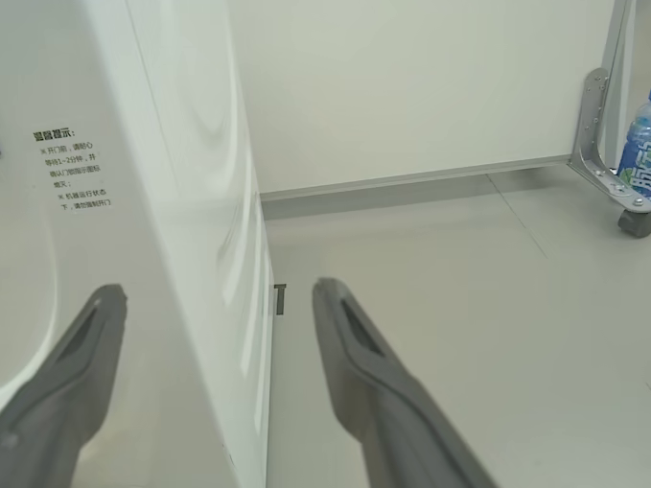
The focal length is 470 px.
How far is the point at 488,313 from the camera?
30.13 inches

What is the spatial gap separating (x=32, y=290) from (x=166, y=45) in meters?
0.19

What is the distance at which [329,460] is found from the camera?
0.58m

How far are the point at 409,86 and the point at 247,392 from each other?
61.4cm

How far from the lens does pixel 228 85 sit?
1.706 ft

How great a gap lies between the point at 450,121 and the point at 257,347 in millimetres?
567

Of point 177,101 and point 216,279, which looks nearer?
point 177,101

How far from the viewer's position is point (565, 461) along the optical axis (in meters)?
0.57

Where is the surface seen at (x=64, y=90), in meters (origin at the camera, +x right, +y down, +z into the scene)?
(-0.123, -0.074, 0.206)

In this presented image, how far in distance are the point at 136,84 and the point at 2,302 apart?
0.20 metres

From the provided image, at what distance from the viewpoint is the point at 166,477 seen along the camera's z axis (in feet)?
1.32

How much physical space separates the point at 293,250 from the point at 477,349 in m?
0.37

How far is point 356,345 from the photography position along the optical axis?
0.307ft

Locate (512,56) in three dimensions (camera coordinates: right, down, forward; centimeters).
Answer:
(30.3, -31.2, 85.9)

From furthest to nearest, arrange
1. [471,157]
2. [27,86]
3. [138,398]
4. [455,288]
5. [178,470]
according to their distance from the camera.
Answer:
[471,157], [455,288], [178,470], [138,398], [27,86]

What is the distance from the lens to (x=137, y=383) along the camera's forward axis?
330 mm

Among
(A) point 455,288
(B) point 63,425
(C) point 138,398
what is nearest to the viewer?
(B) point 63,425

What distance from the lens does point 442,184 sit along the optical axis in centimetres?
108.3

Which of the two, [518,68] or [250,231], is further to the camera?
[518,68]

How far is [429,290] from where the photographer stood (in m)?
0.82

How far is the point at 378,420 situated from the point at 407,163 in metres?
0.90

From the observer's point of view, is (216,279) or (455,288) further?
(455,288)

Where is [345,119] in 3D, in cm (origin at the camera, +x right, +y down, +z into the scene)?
(3.4, -22.5, 88.2)
